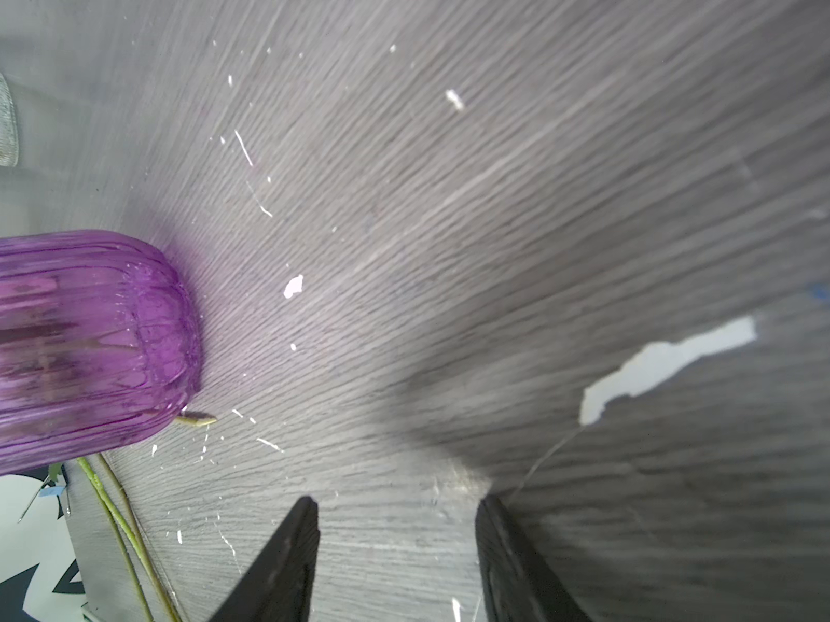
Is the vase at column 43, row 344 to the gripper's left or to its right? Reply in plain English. Horizontally, the vase at column 43, row 344 is offset from the gripper to the left.
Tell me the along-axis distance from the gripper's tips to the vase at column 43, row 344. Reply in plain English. To be level with the vase at column 43, row 344, the gripper must still advance 60 millimeters.
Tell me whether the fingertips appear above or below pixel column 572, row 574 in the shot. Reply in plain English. In the shot, the fingertips are above pixel column 572, row 574.
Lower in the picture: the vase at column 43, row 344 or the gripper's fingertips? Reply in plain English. In the picture, the gripper's fingertips appear lower than the vase at column 43, row 344.
